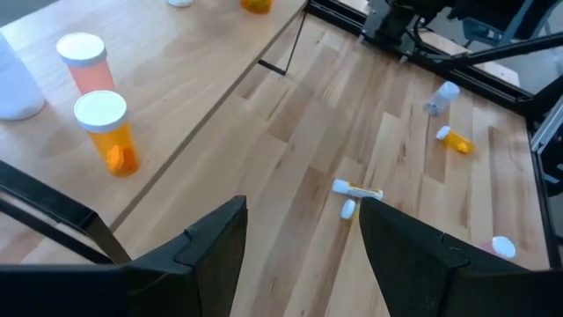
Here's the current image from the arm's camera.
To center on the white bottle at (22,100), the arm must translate left.
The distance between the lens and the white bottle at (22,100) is 198 mm.
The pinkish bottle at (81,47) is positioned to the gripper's left.
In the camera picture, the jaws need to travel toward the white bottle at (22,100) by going up.
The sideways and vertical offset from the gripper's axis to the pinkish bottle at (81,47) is 138 mm to the left and 62 mm up.
